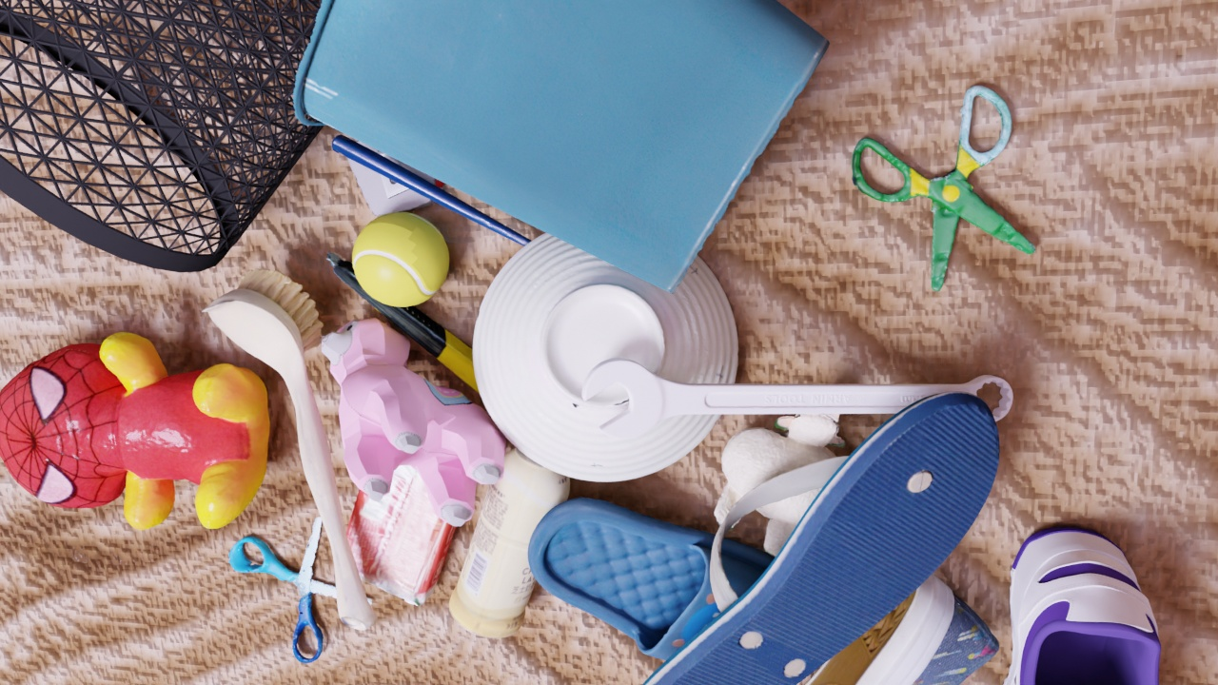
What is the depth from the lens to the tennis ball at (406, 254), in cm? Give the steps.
Edge pixels: (350, 260), (450, 260)
True size across the view ≈ 6.9 cm
Size in pixels = 450 − 350 = 100 px
Focal length ≈ 870 px
Distance = focal length × true size ÷ size in pixels = 870 × 6.9 ÷ 100 = 60.0 cm
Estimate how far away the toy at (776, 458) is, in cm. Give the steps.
Edge pixels: (838, 420), (763, 546)
True size across the view ≈ 9.6 cm
Size in pixels = √((838 − 763)² + (546 − 420)²) = 147 px
Distance = focal length × true size ÷ size in pixels = 870 × 9.6 ÷ 147 = 56.8 cm
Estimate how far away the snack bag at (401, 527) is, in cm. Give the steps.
Edge pixels: (358, 492), (426, 596)
True size across the view ≈ 9.4 cm
Size in pixels = √((426 − 358)² + (596 − 492)²) = 124 px
Distance = focal length × true size ÷ size in pixels = 870 × 9.4 ÷ 124 = 66.0 cm
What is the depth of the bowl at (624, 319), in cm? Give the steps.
Edge pixels: (473, 359), (738, 359)
True size across the view ≈ 16.7 cm
Size in pixels = 738 − 473 = 265 px
Distance = focal length × true size ÷ size in pixels = 870 × 16.7 ÷ 265 = 54.8 cm
